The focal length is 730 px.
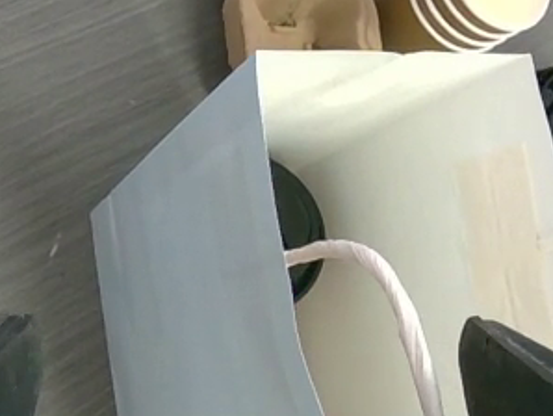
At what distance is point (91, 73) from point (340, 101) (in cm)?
23.0

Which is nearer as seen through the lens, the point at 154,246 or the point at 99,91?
the point at 154,246

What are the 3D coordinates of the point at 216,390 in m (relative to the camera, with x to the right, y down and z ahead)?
(-0.023, 0.071, 0.281)

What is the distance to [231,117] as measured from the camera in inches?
9.41

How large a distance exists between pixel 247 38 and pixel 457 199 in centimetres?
20.4

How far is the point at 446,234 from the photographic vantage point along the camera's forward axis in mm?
317

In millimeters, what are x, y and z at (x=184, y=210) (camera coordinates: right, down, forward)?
(-37, 1, 292)

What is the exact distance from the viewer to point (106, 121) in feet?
1.561

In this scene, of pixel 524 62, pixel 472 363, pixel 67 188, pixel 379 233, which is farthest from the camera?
pixel 67 188

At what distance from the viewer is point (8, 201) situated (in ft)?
1.438

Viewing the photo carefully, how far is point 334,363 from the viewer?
0.415 m

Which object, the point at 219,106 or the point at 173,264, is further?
the point at 173,264

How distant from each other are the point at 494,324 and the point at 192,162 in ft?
0.531

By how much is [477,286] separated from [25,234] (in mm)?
273

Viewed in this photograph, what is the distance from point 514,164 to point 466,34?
9.07 inches

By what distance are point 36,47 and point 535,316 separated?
345 mm

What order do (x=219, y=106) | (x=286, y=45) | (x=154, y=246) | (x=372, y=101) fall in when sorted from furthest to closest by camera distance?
(x=286, y=45)
(x=154, y=246)
(x=372, y=101)
(x=219, y=106)

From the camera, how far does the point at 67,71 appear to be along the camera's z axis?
47.0cm

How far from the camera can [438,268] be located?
0.325 meters

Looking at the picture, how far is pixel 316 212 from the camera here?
0.385 m

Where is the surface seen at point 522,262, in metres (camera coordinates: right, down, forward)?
(0.095, 0.021, 0.281)

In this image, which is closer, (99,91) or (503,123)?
(503,123)

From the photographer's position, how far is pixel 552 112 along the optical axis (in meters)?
0.585
